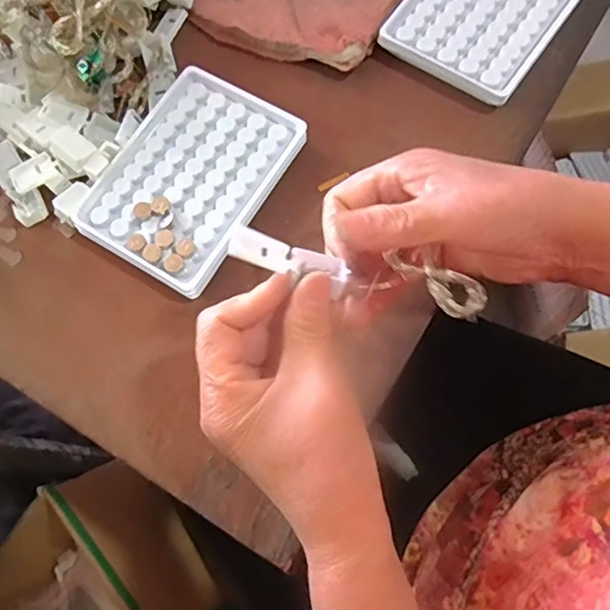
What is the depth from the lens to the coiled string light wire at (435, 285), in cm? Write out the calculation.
Edges: (383, 255), (484, 309)
Physical size across the view ≈ 5.3 cm
Size in pixels = √((484 − 383)² + (309 − 255)²) = 115 px
Focal length ≈ 560 px
Distance = focal length × physical size / size in pixels = 560 × 5.3 / 115 = 25.8 cm
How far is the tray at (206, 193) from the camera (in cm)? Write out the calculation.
Edges: (248, 92), (130, 263)
Physical size across the view ≈ 12.9 cm
Size in pixels = √((248 − 130)² + (263 − 92)²) = 208 px
Distance = focal length × physical size / size in pixels = 560 × 12.9 / 208 = 34.7 cm
